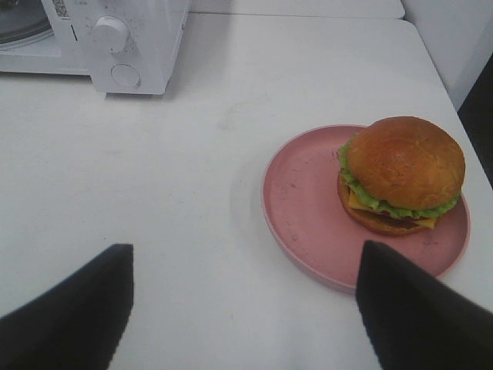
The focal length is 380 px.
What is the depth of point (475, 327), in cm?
7.2
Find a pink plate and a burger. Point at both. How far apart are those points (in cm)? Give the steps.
Pink plate: pixel (310, 225), depth ≈ 40.5 cm
Burger: pixel (403, 171), depth ≈ 33.3 cm
Difference across the image ≈ 8.8 cm
Depth difference = 40.5 - 33.3 = 7.2 cm
Straight-line distance = √(difference across the image² + depth difference²) = √(8.8² + 7.2²) = 11.4 cm
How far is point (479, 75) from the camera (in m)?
0.532
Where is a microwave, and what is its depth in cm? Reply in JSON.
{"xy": [122, 42], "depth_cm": 43.9}
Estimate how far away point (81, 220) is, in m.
0.413
